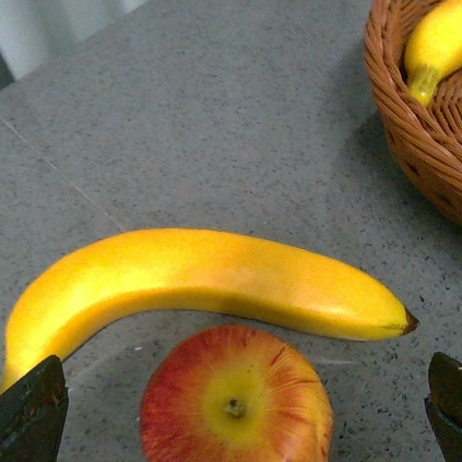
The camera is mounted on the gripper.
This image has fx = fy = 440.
My fingers vs the apple seen at (237, 423): how far apart, left to right? Right by 0.4cm
Suppose you drive the end effector forward by 5cm. Would you still come up short of the banana seen at (200, 280)? Reply YES or NO. YES
Are the gripper and the banana seen at (200, 280) aligned to within 2cm? Reply YES or NO. NO
I want to point straight at the apple seen at (237, 423). In my camera view, up or down? Down
Along the direction of approach, how far does the apple seen at (237, 423) lie ahead of the tips? 1.8cm
